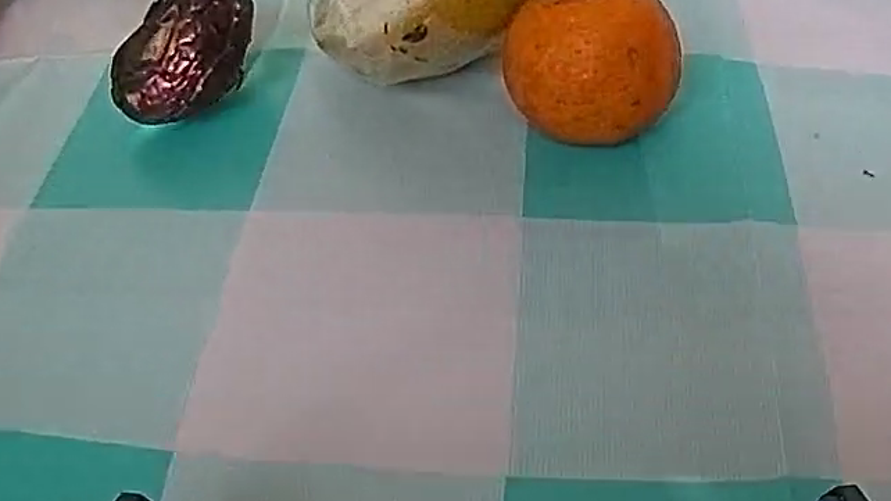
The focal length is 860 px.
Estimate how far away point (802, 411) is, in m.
0.140
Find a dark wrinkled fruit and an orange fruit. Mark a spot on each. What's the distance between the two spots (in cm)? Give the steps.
Dark wrinkled fruit: pixel (182, 57), depth ≈ 17.7 cm
Orange fruit: pixel (591, 52), depth ≈ 16.3 cm
Difference across the image ≈ 8.8 cm
Depth difference = 17.7 - 16.3 = 1.4 cm
Straight-line distance = √(difference across the image² + depth difference²) = √(8.8² + 1.4²) = 8.9 cm
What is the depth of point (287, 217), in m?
0.173
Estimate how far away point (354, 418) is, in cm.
14.2
